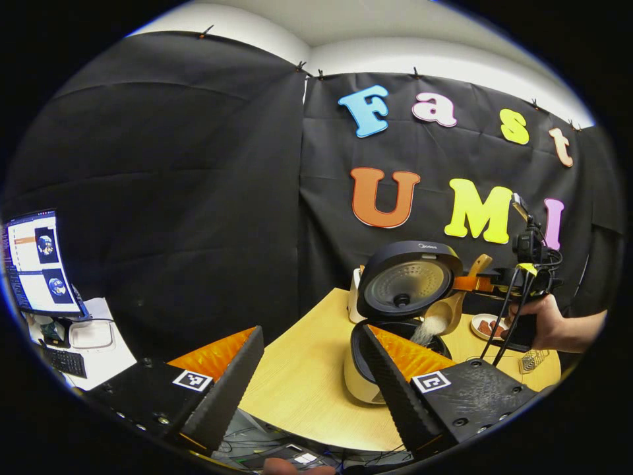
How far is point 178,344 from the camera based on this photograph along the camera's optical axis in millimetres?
596

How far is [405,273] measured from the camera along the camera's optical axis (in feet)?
1.23

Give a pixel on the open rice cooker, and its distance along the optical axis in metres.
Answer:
(358, 374), 0.293 metres

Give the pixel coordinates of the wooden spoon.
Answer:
(452, 305)

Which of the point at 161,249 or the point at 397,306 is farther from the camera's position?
the point at 161,249

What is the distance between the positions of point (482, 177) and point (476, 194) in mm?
100

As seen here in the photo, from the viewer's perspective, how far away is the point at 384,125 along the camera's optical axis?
31.65 inches

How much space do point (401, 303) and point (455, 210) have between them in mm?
616

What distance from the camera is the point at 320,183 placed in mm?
943

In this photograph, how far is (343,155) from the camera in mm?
902

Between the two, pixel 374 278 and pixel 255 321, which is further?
pixel 255 321

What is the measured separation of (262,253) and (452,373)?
858 mm

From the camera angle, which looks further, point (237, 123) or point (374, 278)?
point (237, 123)

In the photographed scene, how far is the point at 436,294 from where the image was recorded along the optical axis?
402mm

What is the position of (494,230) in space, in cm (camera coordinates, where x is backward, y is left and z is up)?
(-69.6, -80.0, 4.0)

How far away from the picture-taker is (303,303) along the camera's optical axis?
1.08 metres

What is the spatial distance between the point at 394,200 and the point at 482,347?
756 mm

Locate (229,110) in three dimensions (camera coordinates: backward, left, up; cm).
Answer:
(-61.7, 33.4, 55.0)

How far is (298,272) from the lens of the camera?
1.05m
